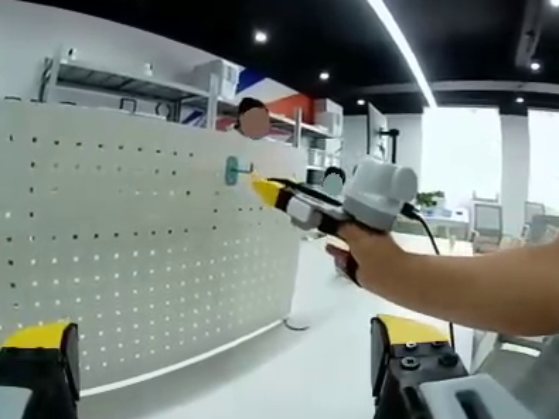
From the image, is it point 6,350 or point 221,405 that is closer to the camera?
point 6,350

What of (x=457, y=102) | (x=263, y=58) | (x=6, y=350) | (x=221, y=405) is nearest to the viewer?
(x=6, y=350)

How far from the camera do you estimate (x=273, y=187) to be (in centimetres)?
36.2

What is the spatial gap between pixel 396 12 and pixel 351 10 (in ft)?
1.726

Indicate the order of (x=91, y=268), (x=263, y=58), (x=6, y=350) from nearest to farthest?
(x=6, y=350), (x=91, y=268), (x=263, y=58)

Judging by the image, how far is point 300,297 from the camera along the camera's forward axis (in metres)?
0.778

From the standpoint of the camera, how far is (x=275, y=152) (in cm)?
53.0

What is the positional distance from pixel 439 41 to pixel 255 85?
2.730 m

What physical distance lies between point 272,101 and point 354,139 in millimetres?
1914

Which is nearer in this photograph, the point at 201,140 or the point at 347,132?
the point at 201,140

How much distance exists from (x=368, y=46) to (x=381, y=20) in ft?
4.400

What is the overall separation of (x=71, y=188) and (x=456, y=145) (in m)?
6.051

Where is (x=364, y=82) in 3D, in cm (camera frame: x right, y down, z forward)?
(159.7, -218.7, 487.4)

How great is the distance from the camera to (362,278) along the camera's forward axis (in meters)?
0.330

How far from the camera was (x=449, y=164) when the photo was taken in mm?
5038

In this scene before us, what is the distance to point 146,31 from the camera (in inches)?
100.09

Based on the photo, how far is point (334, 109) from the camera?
201.47 inches

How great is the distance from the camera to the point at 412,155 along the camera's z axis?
5.473 m

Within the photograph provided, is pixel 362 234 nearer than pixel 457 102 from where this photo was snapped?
Yes

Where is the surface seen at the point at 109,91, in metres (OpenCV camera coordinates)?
(-1.553, -1.101, 2.304)

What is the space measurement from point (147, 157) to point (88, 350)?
26.0 centimetres

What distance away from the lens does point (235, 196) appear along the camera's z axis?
1.513ft

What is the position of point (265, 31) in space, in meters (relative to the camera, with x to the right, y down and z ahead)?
(-0.091, -2.124, 3.163)
